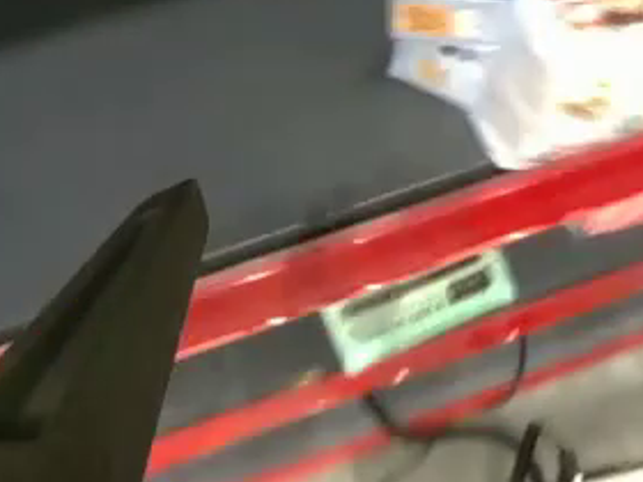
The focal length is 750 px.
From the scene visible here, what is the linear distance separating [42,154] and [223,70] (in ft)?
0.297

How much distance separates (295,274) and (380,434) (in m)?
0.839

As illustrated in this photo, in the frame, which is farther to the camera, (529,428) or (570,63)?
(529,428)

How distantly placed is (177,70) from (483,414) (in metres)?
0.898

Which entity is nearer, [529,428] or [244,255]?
[244,255]

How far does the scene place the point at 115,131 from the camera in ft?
1.220

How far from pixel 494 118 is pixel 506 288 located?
0.400 m

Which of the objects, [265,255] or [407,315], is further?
[407,315]

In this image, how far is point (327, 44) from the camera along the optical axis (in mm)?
375

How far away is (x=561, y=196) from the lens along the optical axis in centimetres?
35.6

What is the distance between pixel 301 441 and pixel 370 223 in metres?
0.781

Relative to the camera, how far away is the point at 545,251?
73.6cm

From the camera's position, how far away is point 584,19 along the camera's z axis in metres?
0.243

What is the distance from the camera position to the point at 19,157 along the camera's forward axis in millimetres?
373

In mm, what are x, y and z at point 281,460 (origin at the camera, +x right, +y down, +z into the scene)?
(-51, 306, 1080)

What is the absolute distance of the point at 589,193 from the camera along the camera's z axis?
35.9 centimetres

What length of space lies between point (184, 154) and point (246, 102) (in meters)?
0.038

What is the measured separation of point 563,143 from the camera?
309mm

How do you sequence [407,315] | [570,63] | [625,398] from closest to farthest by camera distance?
[570,63] < [407,315] < [625,398]

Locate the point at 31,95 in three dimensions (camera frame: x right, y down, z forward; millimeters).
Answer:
(-133, -68, 383)

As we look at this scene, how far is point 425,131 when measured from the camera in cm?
35.4

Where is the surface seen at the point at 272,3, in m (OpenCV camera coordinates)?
(-0.023, -0.117, 0.386)

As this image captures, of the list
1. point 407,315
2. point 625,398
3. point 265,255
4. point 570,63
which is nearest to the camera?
point 570,63
